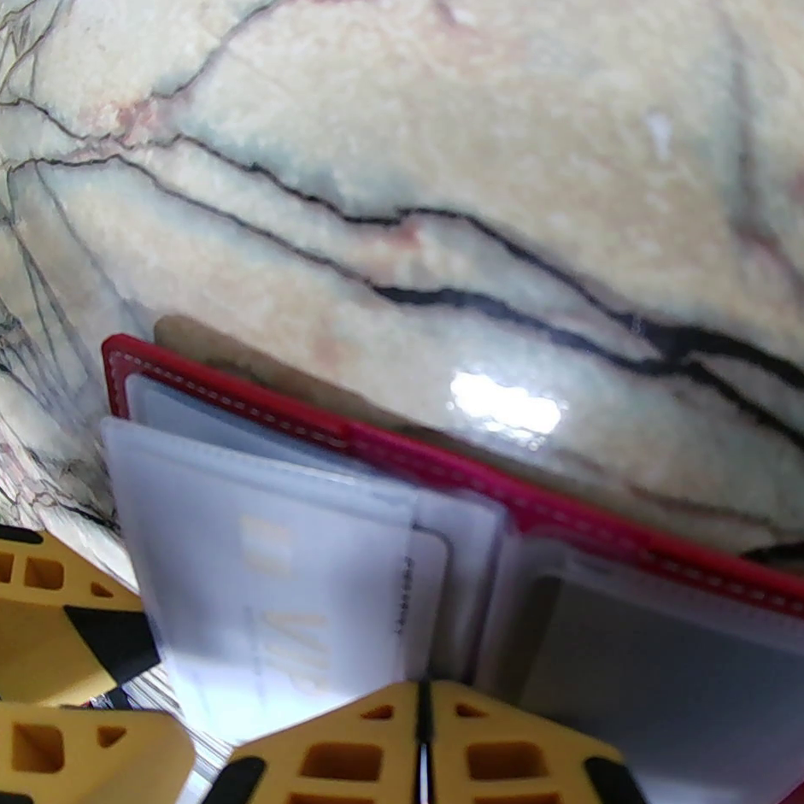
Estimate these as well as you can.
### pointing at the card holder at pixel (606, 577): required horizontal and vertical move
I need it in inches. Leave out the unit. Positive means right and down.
[0.7, -1.3]

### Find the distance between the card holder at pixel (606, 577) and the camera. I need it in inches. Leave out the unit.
2.5

